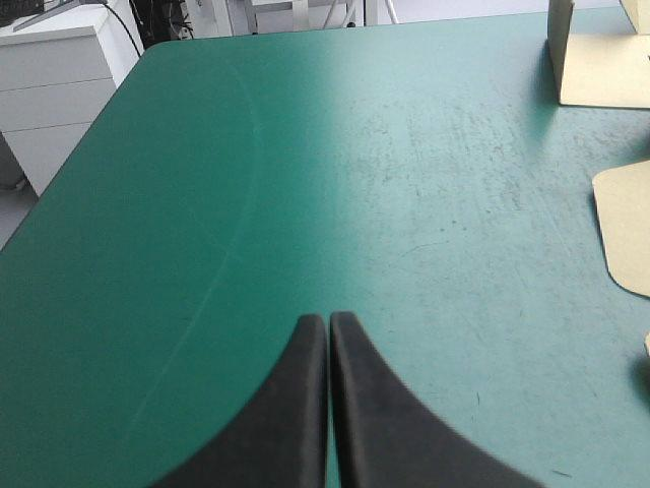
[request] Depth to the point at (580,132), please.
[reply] 0.471m
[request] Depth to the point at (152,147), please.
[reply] 0.520m
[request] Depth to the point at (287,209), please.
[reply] 0.425m
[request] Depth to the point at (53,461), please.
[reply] 0.281m
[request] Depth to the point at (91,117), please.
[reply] 1.620m
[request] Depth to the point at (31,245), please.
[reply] 0.421m
